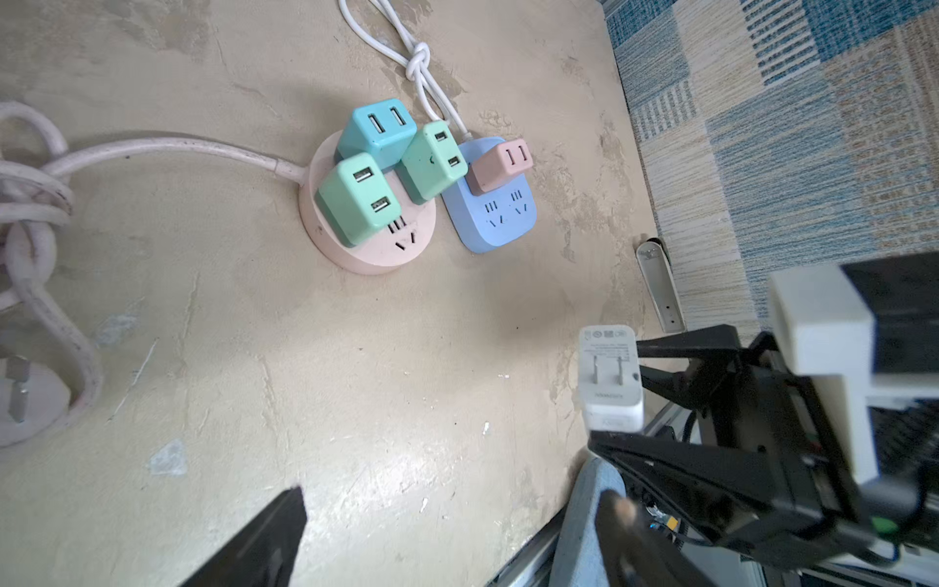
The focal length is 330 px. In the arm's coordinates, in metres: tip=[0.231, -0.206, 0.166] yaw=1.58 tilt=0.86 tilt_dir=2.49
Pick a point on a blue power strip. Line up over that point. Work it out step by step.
Blue power strip: at (493, 216)
Spot straight below the gripper: (309, 402)
Offset right in the image ≈ 0.149 m
Offset up in the image ≈ 0.148 m
Image right, in the arm's axes = (cos(yaw), sin(yaw)) = (cos(1.58), sin(1.58)) = (-0.009, 1.000)
Image up, in the arm's axes = (-sin(yaw), cos(yaw)) = (-1.000, -0.009)
Move = offset right · image right + offset up · image up = 0.149 · (-0.009, 1.000) + 0.148 · (-1.000, -0.009) = (-0.149, 0.148) m
Goal = tip + move = (0.231, -0.206) + (-0.149, 0.148) = (0.082, -0.058) m
Length of the move = √((-0.149)² + 0.148²) = 0.210 m
Lined up before moving (within 0.02 m)? 0.210 ≥ 0.02, so no
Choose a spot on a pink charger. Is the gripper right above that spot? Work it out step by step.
Pink charger: at (506, 162)
Spot straight below the gripper: (309, 402)
Offset right in the image ≈ 0.122 m
Offset up in the image ≈ 0.171 m
Image right, in the arm's axes = (cos(yaw), sin(yaw)) = (cos(1.58), sin(1.58)) = (-0.009, 1.000)
Image up, in the arm's axes = (-sin(yaw), cos(yaw)) = (-1.000, -0.009)
Move = offset right · image right + offset up · image up = 0.122 · (-0.009, 1.000) + 0.171 · (-1.000, -0.009) = (-0.172, 0.120) m
Goal = tip + move = (0.231, -0.206) + (-0.172, 0.120) = (0.059, -0.086) m
Length of the move = √((-0.172)² + 0.120²) = 0.210 m
Lined up (within 0.02 m)? 0.210 ≥ 0.02, so no
